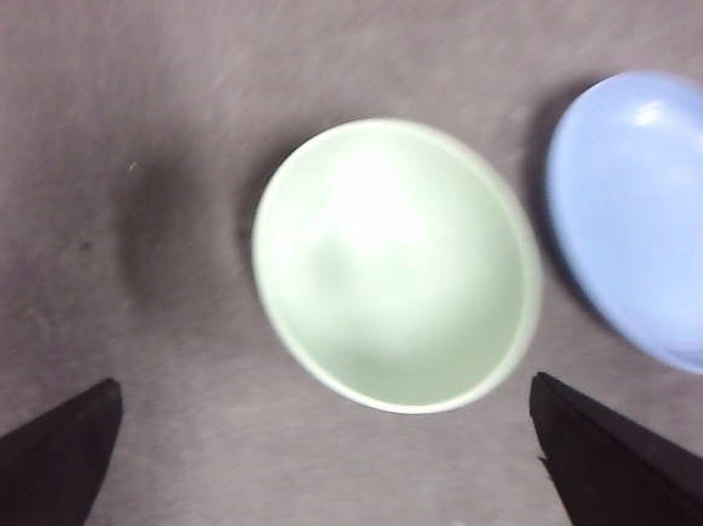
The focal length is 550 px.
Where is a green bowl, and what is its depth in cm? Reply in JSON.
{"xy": [395, 266], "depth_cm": 31.0}
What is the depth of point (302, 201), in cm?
27.3
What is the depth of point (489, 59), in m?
0.369
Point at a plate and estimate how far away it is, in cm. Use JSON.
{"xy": [635, 216], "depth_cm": 35.9}
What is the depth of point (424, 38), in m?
0.359
